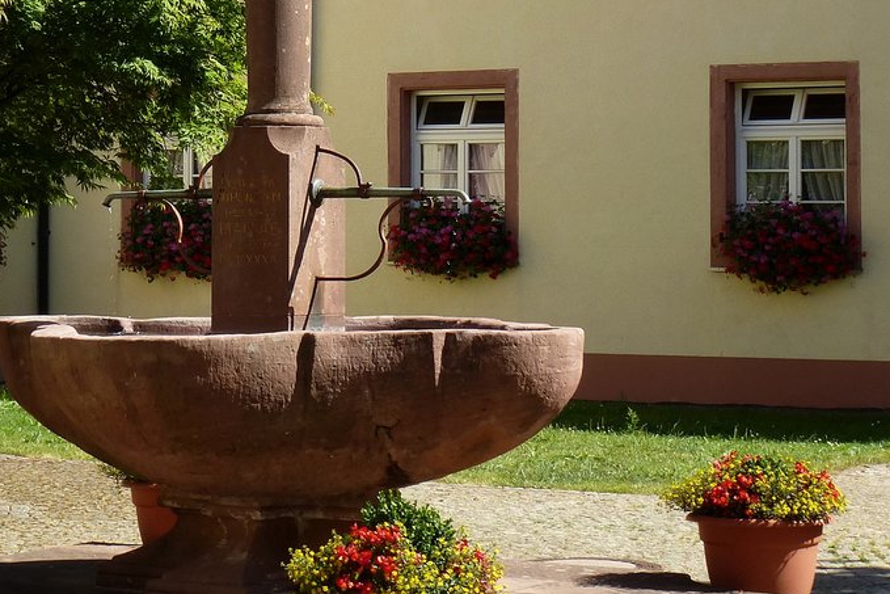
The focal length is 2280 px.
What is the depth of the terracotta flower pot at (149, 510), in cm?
970.3
